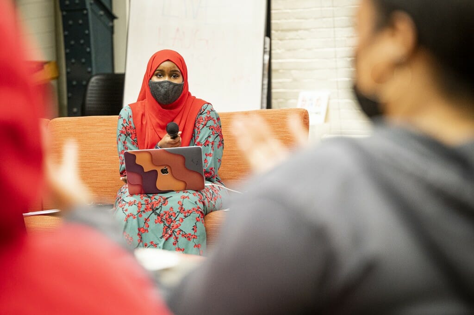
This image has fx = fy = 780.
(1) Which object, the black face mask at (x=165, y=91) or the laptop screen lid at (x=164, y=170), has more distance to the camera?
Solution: Comparing how far the black face mask at (x=165, y=91) and the laptop screen lid at (x=164, y=170) are from the camera, the farther is the black face mask.
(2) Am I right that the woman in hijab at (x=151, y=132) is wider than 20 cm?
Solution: Yep
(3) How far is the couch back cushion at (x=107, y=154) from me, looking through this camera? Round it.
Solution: The depth of the couch back cushion at (x=107, y=154) is 341 cm.
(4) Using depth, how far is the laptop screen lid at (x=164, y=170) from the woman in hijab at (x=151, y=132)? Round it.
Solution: As the crow flies, the laptop screen lid at (x=164, y=170) to the woman in hijab at (x=151, y=132) is 48 cm.
